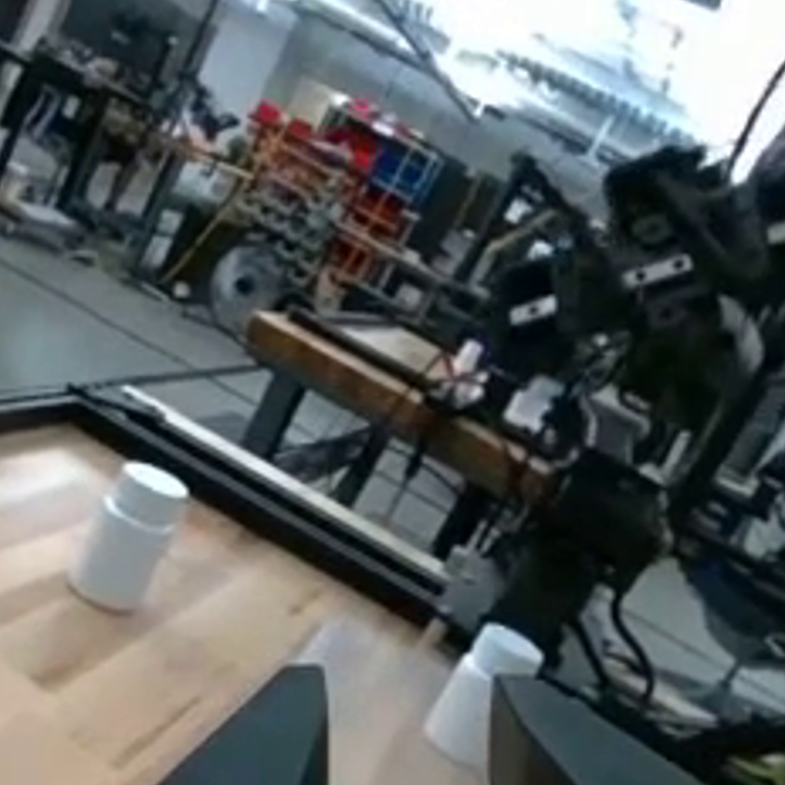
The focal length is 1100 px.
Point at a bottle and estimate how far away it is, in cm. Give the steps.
Pixel: (147, 502)
Opposite edges: (98, 602), (160, 471)
Apparent span = sqrt((160 - 98)**2 + (602 - 471)**2) = 145 px
Physical span ~ 7.9 cm
Distance from the camera = focal length * physical span / apparent span = 1100 * 7.9 / 145 = 59.9 cm
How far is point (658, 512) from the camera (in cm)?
72.1
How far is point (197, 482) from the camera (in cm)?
85.7
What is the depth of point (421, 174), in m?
4.333
